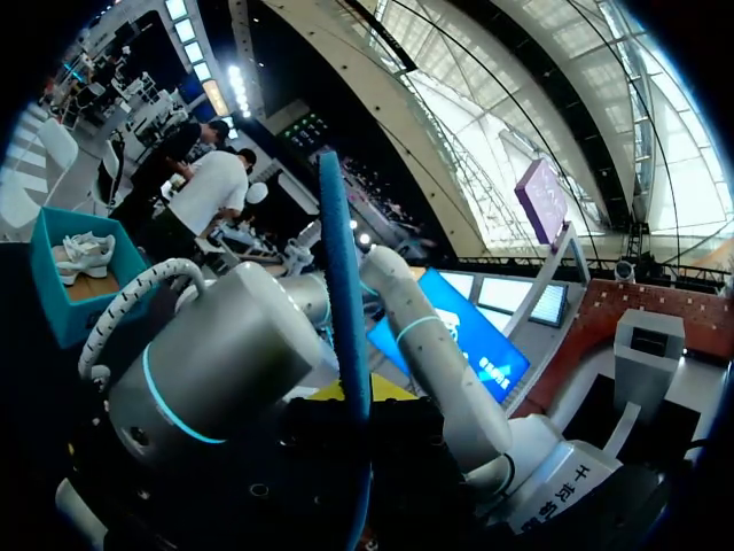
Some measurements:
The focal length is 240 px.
From the look of it, the spot at (391, 357) is 1.50 m from the camera.
The distance between the camera and the spot at (284, 178) comes out to 5.44 m.
The estimated distance from the spot at (391, 357) to the spot at (260, 198) is 4.75 m.
